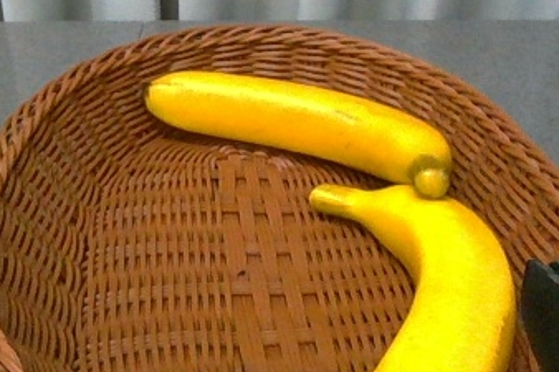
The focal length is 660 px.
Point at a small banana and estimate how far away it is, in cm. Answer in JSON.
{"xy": [367, 134], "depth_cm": 34.9}
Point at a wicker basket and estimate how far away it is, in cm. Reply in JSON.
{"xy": [191, 331], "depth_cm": 28.3}
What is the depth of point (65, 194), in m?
0.340
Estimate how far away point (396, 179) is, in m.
0.340
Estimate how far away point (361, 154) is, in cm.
35.2
